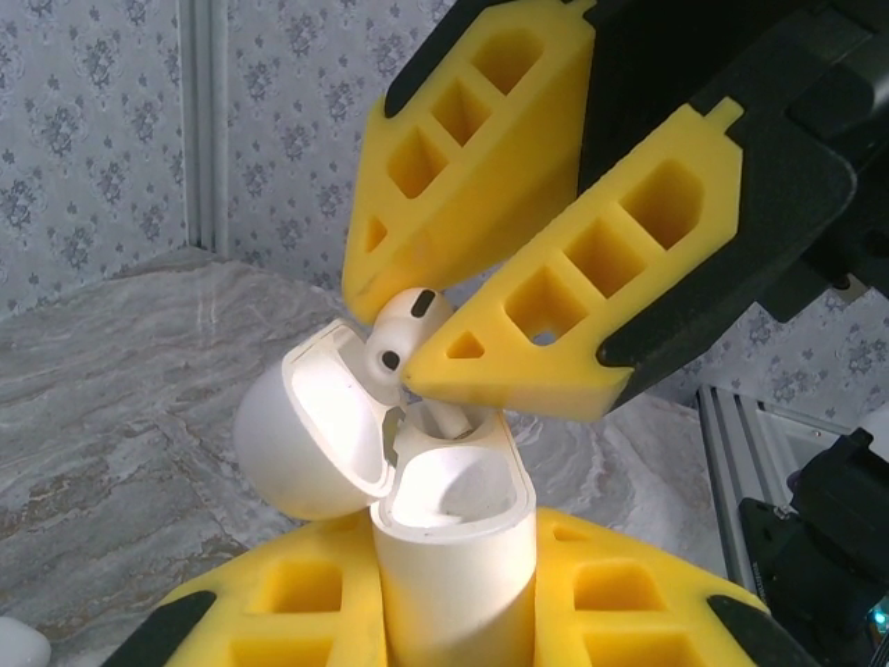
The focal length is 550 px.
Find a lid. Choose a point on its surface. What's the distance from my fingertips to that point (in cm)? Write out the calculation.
Where the fingertips would meet: pixel (458, 539), depth ≈ 9.3 cm
Lid: pixel (316, 424), depth ≈ 6.3 cm
Forward = object depth − fingertip depth = 6.3 − 9.3 = -3.0 cm
Right of the fingertips ≈ -1.7 cm
Down from the fingertips ≈ -2.5 cm
Straight-line distance = √(forward² + right² + down²) = √((-3.0)² + (-1.7)² + (-2.5)²) = 4.3 cm
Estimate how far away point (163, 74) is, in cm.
66.7
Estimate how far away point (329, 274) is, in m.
0.798
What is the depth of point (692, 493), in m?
0.511
